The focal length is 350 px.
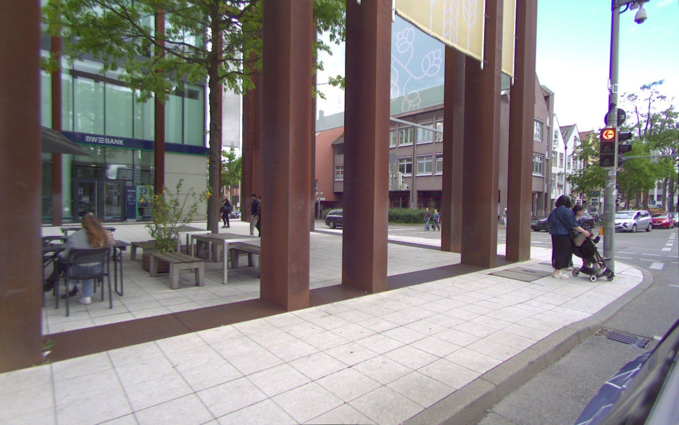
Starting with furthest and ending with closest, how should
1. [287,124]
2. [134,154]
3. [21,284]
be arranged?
[134,154], [21,284], [287,124]

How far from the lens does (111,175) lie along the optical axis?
76.2ft

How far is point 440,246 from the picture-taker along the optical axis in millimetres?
11662

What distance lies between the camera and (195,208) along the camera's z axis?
295 inches

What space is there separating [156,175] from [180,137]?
365 cm

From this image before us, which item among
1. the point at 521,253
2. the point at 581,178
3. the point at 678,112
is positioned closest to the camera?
the point at 521,253

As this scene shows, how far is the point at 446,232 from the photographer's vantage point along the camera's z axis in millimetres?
10937

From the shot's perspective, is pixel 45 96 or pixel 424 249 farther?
pixel 424 249

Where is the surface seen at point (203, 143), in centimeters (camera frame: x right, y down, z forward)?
(-836, -394, 2226)

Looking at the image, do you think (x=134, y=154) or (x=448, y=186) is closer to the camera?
(x=448, y=186)

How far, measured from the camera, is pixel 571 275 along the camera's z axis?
23.8 ft

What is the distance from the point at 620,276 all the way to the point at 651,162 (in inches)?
1486

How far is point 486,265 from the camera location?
831 cm

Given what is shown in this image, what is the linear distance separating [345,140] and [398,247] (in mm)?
6049

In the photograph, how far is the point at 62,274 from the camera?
450 cm

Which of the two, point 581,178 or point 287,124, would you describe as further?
point 581,178

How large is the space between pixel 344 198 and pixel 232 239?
210cm

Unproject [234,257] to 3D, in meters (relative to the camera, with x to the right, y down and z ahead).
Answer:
(-2.22, 1.04, 7.76)

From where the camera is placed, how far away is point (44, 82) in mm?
3009

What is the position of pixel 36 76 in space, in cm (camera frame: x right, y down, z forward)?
(-247, -105, 290)

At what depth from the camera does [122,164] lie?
67.9 ft

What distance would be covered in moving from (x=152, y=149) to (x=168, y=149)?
0.85 m

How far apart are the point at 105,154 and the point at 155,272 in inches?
654
